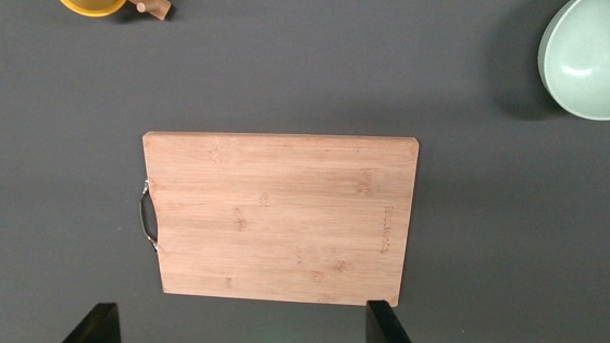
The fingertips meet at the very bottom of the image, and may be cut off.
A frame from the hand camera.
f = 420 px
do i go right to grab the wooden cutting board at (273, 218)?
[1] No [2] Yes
2
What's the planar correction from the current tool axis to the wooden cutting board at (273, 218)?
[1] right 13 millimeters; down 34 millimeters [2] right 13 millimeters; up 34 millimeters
1
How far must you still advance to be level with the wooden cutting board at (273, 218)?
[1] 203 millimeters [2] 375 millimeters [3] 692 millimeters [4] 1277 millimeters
2
